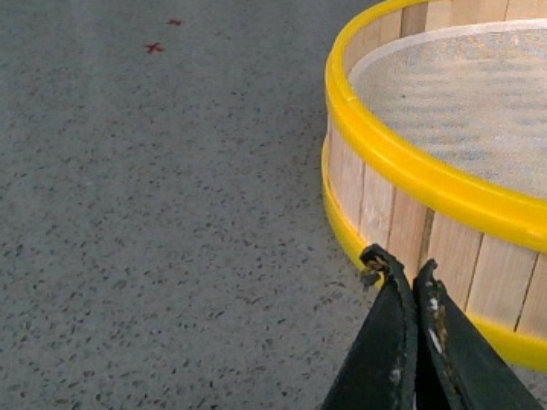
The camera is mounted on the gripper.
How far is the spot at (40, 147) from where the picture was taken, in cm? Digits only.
32.4
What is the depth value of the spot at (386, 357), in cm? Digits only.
7.7
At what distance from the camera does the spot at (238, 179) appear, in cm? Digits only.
29.7
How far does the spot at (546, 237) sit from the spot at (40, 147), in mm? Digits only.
254
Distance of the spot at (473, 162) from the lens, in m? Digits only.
0.252
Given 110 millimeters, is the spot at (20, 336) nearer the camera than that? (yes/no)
No
